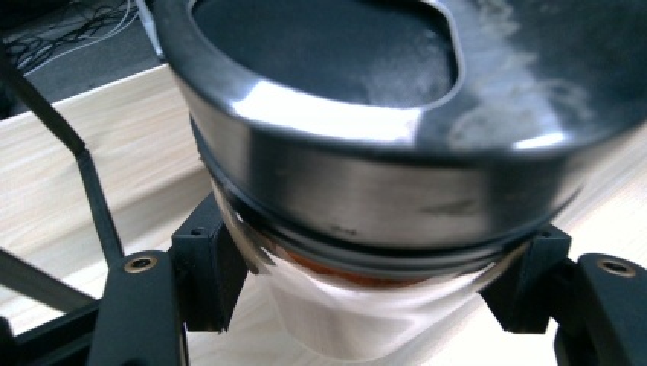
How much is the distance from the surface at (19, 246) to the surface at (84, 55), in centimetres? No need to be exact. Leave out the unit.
171
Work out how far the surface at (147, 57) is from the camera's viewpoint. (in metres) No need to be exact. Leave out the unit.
1.55
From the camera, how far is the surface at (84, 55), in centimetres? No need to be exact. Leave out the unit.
156
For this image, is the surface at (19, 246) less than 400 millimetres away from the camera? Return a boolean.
true
